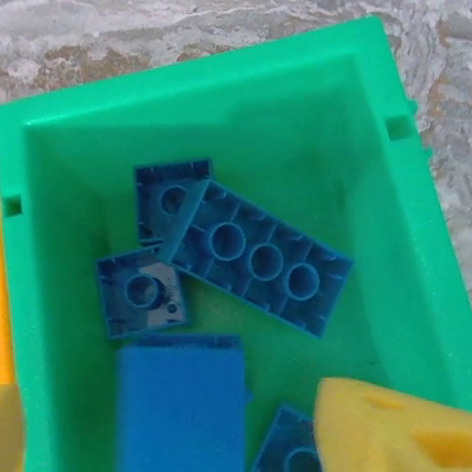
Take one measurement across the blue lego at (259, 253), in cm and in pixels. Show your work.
Actual size ≈ 3.1 cm
Edge pixels: (238, 296), (277, 219)
Size in pixels = √((277 − 238)² + (296 − 219)²) = 86 px
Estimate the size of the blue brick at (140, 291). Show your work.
Actual size ≈ 3.0 cm
Edge pixels: (131, 252), (149, 331)
Size in pixels = √((149 − 131)² + (331 − 252)²) = 81 px
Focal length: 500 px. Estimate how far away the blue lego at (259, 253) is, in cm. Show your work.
Distance = focal length × actual size ÷ size in pixels = 500 × 3.1 ÷ 86 = 18.0 cm
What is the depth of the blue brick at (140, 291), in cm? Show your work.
Distance = focal length × actual size ÷ size in pixels = 500 × 3.0 ÷ 81 = 18.5 cm
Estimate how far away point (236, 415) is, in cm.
15.5
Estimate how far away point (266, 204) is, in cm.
21.0
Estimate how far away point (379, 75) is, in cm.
13.6
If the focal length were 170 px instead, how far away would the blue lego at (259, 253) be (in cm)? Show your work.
Distance = focal length × actual size ÷ size in pixels = 170 × 3.1 ÷ 86 = 6.1 cm
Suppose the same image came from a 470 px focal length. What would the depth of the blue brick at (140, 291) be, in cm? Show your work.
Distance = focal length × actual size ÷ size in pixels = 470 × 3.0 ÷ 81 = 17.4 cm
